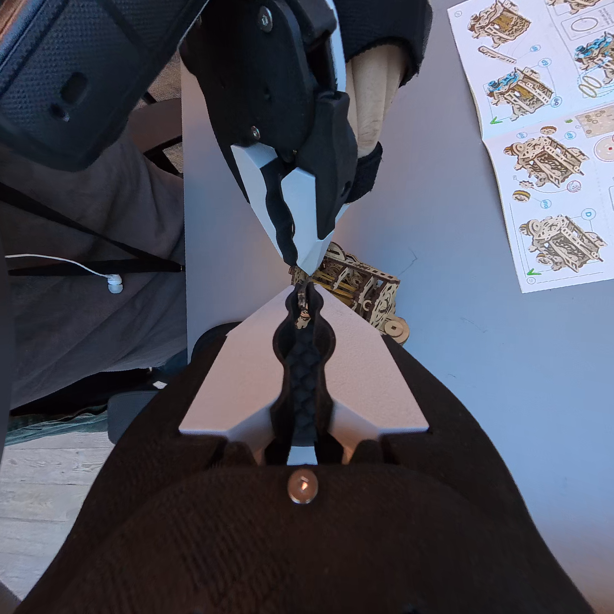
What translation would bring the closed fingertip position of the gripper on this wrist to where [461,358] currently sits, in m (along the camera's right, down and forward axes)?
(0.143, 0.060, 0.082)

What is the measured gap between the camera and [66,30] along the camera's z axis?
5.5cm

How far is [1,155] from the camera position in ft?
0.655

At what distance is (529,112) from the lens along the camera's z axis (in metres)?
0.238

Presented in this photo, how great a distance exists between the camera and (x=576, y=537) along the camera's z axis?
0.202 metres

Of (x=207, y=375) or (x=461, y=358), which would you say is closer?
(x=207, y=375)

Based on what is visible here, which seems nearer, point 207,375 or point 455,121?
point 207,375

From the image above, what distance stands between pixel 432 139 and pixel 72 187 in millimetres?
350

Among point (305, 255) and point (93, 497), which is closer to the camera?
point (93, 497)

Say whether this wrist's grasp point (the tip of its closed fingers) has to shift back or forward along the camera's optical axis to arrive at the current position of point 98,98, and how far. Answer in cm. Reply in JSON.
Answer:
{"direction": "back", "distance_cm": 9.0}

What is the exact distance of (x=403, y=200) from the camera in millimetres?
263

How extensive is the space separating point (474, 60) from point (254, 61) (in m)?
0.289

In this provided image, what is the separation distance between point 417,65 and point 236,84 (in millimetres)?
82

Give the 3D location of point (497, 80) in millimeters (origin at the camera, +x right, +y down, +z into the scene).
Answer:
(182, -216, 246)

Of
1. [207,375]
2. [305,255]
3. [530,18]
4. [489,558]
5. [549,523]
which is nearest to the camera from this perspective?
[489,558]

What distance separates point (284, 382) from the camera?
0.253 feet

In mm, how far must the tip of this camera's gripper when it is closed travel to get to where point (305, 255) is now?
34

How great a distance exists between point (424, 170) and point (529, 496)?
0.305m

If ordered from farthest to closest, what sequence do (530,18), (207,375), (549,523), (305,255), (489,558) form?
(530,18)
(549,523)
(305,255)
(207,375)
(489,558)

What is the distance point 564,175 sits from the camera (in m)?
0.225

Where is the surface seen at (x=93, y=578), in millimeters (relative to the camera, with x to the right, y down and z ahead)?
(-33, 42, 40)

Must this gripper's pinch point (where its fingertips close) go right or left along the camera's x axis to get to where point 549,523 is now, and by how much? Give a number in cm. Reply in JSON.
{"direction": "right", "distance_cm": 19.7}

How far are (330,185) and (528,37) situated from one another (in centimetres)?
30.9

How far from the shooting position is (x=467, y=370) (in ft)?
0.767

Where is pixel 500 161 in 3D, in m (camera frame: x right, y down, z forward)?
(0.179, -0.134, 0.238)

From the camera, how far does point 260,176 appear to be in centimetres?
14.9

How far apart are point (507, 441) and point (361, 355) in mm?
226
